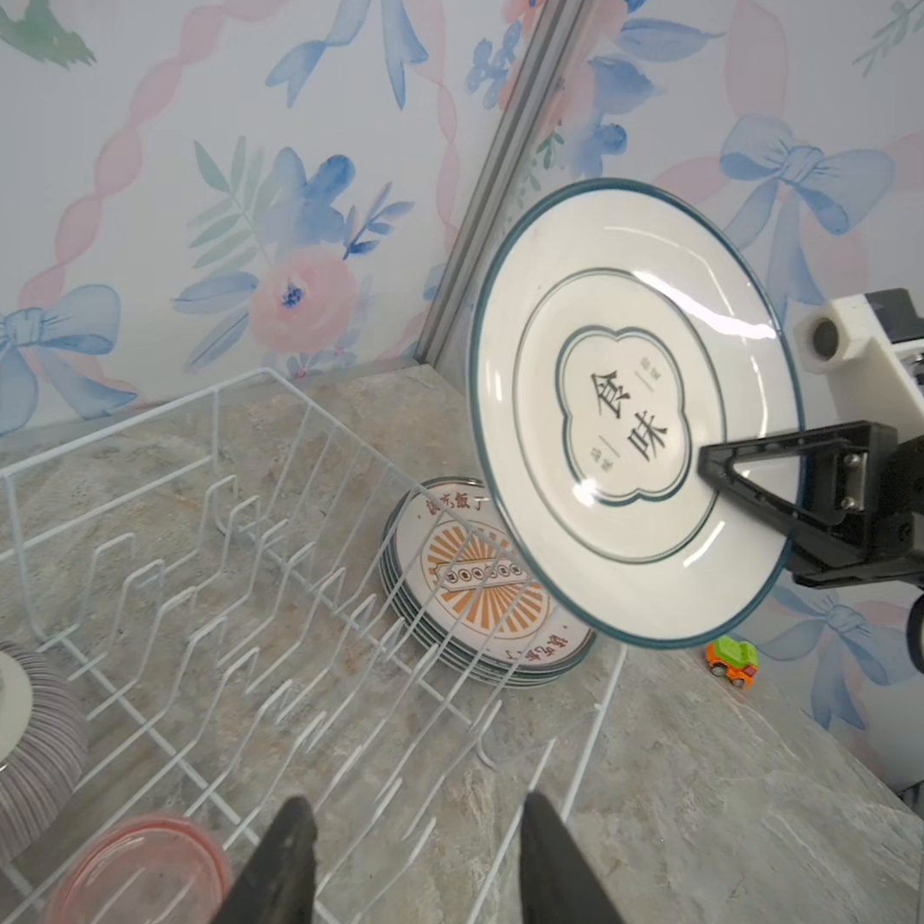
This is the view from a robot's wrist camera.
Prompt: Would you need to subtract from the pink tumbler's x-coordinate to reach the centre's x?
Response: no

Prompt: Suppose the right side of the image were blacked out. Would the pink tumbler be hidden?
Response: no

